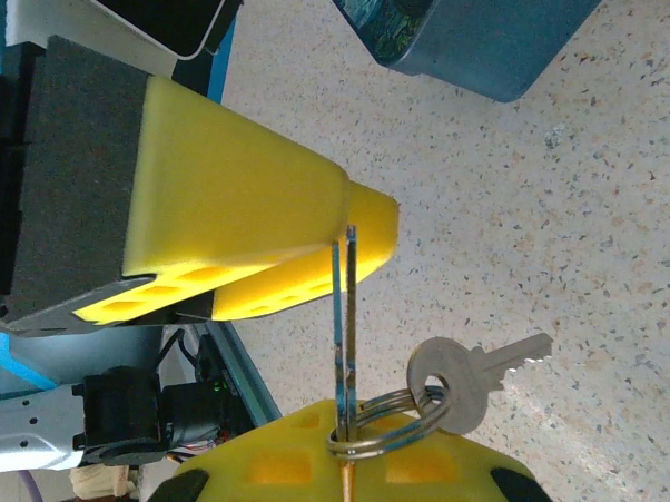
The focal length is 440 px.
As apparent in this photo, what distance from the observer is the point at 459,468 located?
6.3 cm

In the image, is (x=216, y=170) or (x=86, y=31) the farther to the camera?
(x=86, y=31)

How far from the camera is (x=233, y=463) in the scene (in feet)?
0.213

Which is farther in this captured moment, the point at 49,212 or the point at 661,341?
the point at 661,341

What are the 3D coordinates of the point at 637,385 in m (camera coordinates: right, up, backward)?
(0.110, -0.049, -0.155)

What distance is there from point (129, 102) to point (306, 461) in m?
0.067

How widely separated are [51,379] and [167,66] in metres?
0.748

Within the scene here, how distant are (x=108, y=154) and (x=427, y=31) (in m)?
0.120

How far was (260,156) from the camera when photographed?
7.8 cm

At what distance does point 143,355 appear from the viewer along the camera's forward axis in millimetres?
780

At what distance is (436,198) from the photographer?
0.241 meters

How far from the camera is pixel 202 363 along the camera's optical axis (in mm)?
548

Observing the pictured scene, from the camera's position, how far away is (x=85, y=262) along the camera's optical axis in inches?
2.99

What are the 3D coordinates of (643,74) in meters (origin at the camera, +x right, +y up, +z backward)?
(0.113, 0.065, -0.158)

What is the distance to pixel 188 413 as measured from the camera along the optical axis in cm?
44.7

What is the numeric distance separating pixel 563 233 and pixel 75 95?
0.176 meters

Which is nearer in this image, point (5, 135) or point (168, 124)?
point (168, 124)

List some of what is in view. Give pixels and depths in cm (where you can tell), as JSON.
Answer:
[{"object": "spare key", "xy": [479, 379]}, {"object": "box", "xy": [484, 33], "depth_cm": 16.0}]
